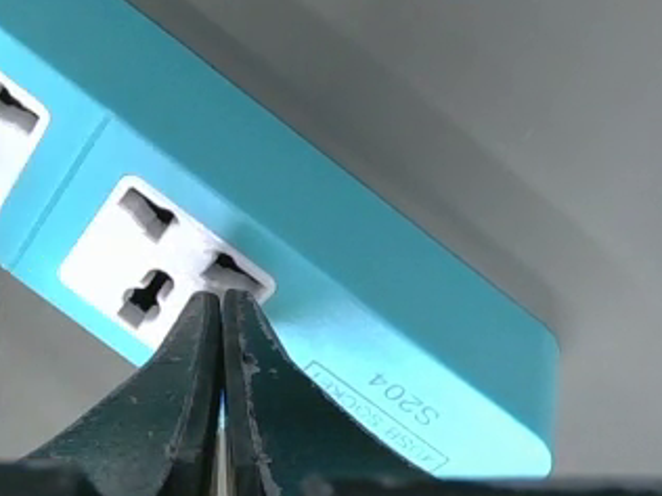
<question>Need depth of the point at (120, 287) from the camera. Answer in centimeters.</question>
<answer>roughly 15.3 centimeters</answer>
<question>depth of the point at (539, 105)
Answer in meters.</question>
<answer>roughly 0.148 meters</answer>
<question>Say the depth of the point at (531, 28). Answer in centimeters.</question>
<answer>roughly 14.1 centimeters</answer>
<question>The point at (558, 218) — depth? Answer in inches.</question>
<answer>roughly 6.3 inches</answer>
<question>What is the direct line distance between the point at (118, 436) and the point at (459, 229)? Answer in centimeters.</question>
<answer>roughly 9.9 centimeters</answer>
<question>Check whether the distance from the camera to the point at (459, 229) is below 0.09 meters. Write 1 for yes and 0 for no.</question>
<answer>0</answer>
